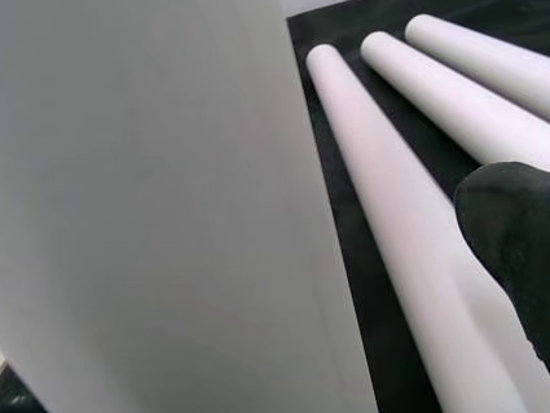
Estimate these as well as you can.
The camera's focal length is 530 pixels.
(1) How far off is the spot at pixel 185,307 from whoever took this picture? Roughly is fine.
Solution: 6 centimetres
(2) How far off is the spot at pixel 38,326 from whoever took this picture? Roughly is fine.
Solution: 6 centimetres
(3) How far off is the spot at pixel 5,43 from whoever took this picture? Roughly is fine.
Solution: 5 centimetres
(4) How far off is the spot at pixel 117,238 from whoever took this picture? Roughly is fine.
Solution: 6 centimetres
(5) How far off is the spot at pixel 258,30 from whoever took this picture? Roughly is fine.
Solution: 6 centimetres
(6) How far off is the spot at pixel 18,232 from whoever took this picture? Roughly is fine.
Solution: 6 centimetres
